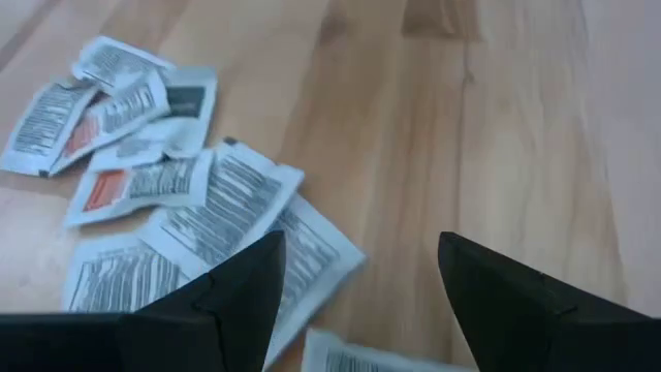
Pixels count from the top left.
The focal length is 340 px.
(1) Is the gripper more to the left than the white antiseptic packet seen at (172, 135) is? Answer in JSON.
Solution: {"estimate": false}
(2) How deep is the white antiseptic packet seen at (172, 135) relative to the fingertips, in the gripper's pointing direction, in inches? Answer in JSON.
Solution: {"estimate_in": 2.1}
